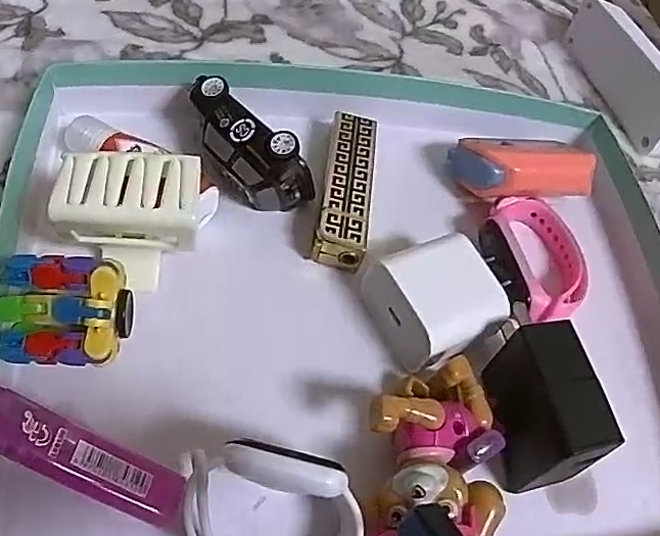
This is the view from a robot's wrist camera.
> Distance from camera to the pink watch near (541, 251) minus distance to the white charger near (428, 293): what is it?
63 millimeters
> Give the 3D distance separating the magenta marker near (65, 445) and the white wristband near (271, 517).
72 millimeters
> Estimate the distance that separates the black cube near (558, 406) and the white charger near (428, 293).
61 millimeters
> Estimate depth: the white wristband near (271, 517).
195 millimeters
